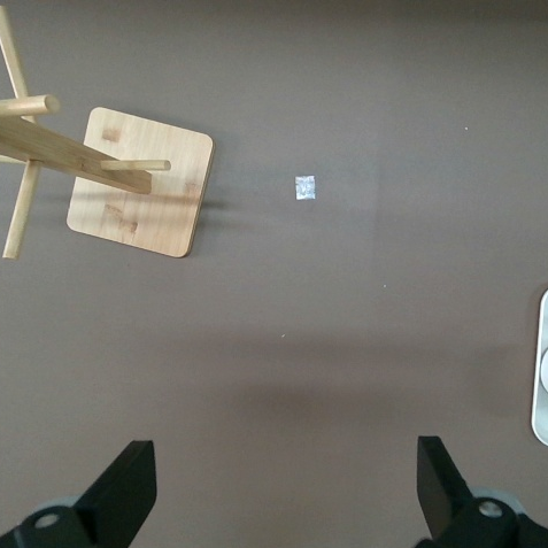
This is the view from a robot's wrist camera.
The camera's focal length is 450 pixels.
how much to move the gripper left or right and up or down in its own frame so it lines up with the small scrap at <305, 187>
0.6 centimeters left; 14.5 centimeters up
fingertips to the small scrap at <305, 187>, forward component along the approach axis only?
approximately 41.8 centimeters
